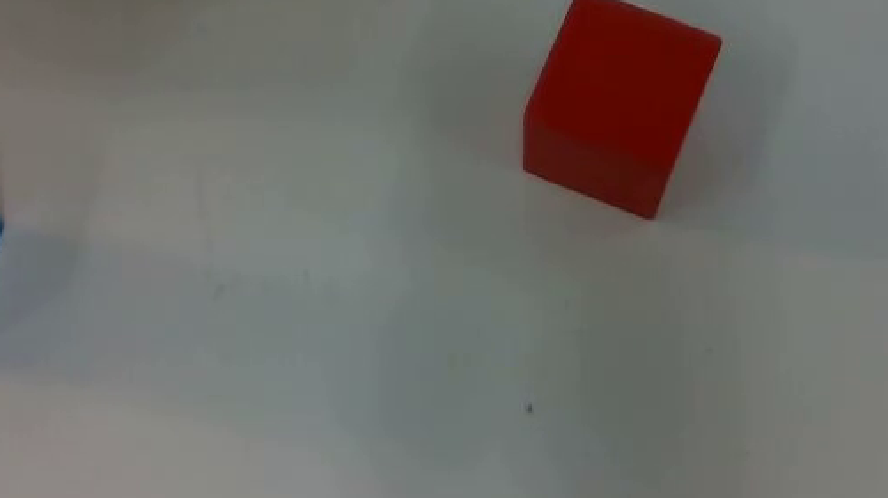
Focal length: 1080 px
**What's the grasp width for the red cube at pixel x=621, y=101? In centimeters, please. Tell me briefly.**
The red cube at pixel x=621, y=101 measures 4.8cm across.

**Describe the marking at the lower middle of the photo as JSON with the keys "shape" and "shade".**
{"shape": "small speck", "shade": "dark"}

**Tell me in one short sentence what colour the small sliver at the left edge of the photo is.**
The sliver at the left edge is blue.

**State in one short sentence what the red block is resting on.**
The red block is on a pale, whitish surface.

**Along the viewing direction, how far away is the red cube at pixel x=621, y=101? In centimeters, please. Use a full sentence.**
The camera sees the red cube at pixel x=621, y=101 at a depth of 33.1cm.

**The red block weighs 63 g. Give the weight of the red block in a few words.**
63 g

